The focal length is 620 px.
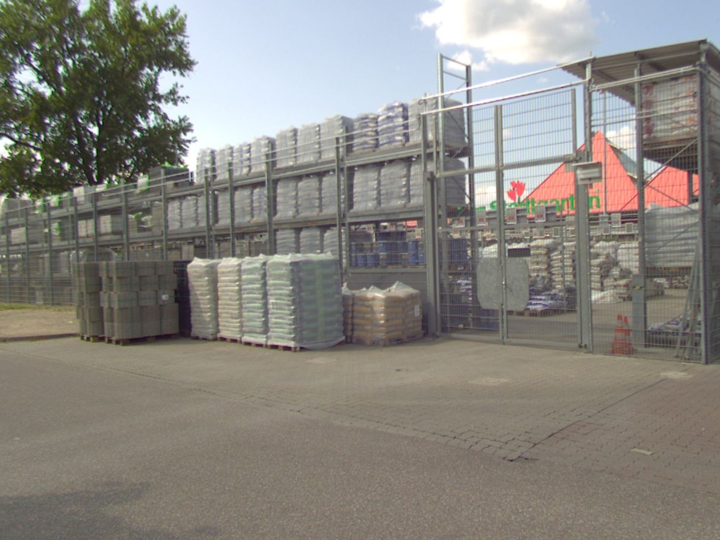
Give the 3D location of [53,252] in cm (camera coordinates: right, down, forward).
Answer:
(-1188, -69, 2476)

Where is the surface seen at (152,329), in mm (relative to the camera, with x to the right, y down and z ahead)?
(-4186, 1168, 12820)

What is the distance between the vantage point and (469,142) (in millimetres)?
11055

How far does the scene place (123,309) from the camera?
40.8 feet

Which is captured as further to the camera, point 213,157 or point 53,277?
point 53,277

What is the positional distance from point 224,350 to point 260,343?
0.70m

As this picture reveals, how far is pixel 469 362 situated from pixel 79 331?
35.2 ft

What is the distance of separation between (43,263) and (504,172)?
70.5 ft

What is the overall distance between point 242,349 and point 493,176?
5481mm

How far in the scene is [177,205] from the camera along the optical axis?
1967cm

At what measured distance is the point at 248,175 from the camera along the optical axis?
16.9 m

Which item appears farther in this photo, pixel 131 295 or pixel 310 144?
pixel 310 144

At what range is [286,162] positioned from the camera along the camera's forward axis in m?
15.8

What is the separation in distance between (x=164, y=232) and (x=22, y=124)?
2856 cm

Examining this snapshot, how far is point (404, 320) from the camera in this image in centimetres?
1136

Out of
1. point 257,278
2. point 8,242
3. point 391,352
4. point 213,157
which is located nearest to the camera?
point 391,352

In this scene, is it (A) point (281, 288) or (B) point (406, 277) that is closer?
(A) point (281, 288)

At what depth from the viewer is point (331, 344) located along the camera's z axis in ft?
37.0

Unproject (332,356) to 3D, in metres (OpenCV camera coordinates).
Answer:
(-0.45, 1.39, 10.27)

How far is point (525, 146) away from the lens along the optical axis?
10.3m

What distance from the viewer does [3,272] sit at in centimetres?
2910

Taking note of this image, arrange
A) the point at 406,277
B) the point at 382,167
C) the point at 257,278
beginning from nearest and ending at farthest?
the point at 257,278 → the point at 406,277 → the point at 382,167

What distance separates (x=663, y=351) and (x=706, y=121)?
11.5 ft
